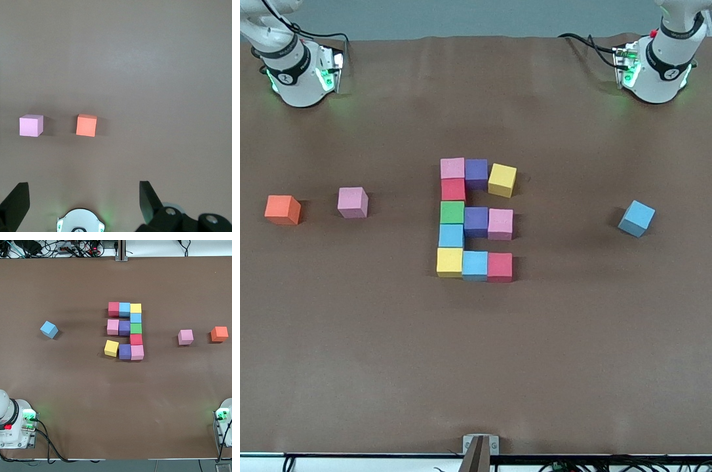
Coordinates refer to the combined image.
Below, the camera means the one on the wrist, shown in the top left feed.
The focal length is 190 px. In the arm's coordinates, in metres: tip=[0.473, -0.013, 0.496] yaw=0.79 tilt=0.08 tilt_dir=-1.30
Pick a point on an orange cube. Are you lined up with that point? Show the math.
Orange cube: pixel (86, 125)
Spot straight below the gripper: (97, 107)
Error right in the picture ≈ -0.036 m
Error up in the picture ≈ -0.049 m
Picture right, in the arm's axes = (cos(yaw), sin(yaw)) = (cos(0.79), sin(0.79)) = (0.704, 0.710)
Picture up, in the arm's axes = (-sin(yaw), cos(yaw)) = (-0.710, 0.704)
Move = error right * picture right + error up * picture up = -0.036 * (0.704, 0.710) + (-0.049) * (-0.710, 0.704) = (0.009, -0.060) m
New position = tip + move = (0.473, -0.013) + (0.009, -0.060) = (0.482, -0.073) m
Distance to move = sqrt(0.009^2 + (-0.060)^2) = 0.061 m
Lined up (within 0.02 m)? 0.061 >= 0.02, so no
